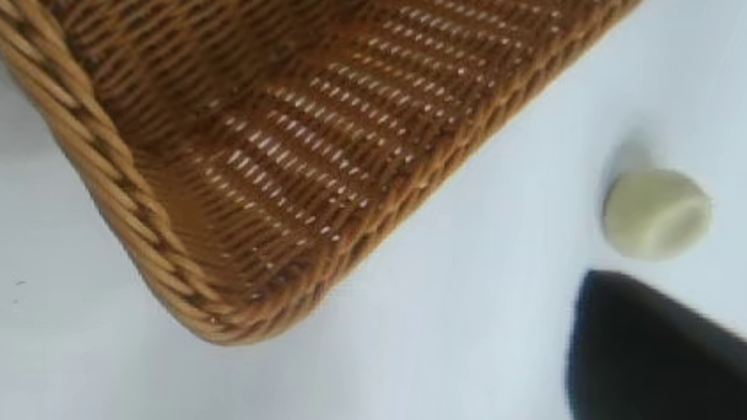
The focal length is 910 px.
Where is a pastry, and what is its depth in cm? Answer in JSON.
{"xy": [655, 213], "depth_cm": 53.0}
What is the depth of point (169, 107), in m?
0.35
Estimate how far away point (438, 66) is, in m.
0.36
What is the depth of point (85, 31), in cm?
32.2
